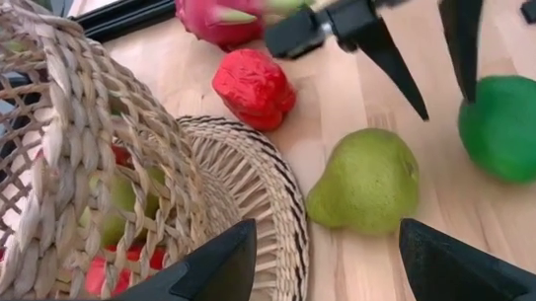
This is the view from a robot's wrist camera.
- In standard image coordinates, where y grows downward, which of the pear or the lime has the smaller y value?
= the lime
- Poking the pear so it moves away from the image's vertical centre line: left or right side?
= left
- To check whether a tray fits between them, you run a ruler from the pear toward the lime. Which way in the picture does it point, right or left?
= right
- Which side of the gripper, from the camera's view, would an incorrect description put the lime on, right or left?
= left
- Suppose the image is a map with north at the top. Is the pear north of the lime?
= no
